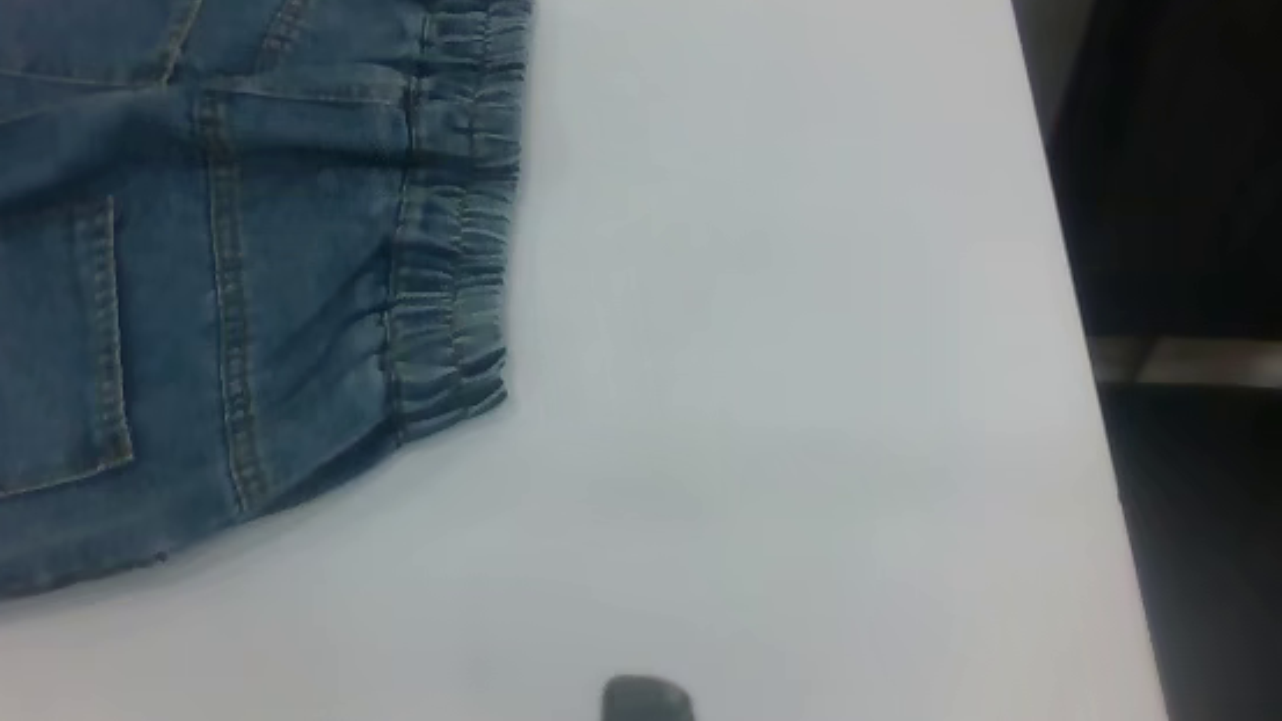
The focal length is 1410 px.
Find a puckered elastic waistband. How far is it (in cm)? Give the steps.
Location: (443, 365)
Edges: (404, 195), (510, 202)
Size in pixels = sqrt((510 - 404)**2 + (202 - 195)**2) = 106 px
Real size ~ 4.0 cm
Depth = focal length * real size / size in pixels = 1410 * 4.0 / 106 = 53.2 cm
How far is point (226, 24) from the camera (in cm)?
56.3
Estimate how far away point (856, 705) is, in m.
0.43
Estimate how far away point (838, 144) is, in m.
0.56
